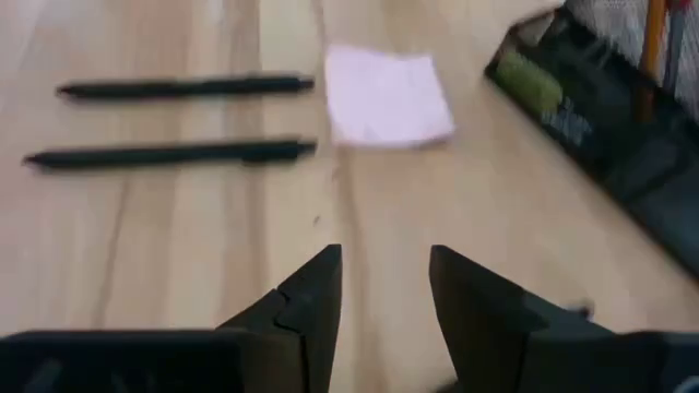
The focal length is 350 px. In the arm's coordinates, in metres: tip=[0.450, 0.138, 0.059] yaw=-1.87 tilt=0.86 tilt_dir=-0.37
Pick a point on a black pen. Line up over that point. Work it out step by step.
Black pen: pixel (265, 152)
Where the gripper would land: (361, 304)
Error right in the image ≈ -0.053 m
Error up in the image ≈ 0.080 m
Image right, in the arm's axes = (cos(yaw), sin(yaw)) = (cos(-1.87), sin(-1.87)) = (-0.295, -0.956)
Image up, in the arm's axes = (-sin(yaw), cos(yaw)) = (0.956, -0.295)
Move = error right · image right + error up · image up = -0.053 · (-0.295, -0.956) + 0.080 · (0.956, -0.295) = (0.092, 0.027) m
Target = tip + move = (0.450, 0.138) + (0.092, 0.027) = (0.542, 0.165) m
Length of the move = √(0.092² + 0.027²) = 0.096 m
Lined up before moving (within 0.02 m)? 0.096 ≥ 0.02, so no
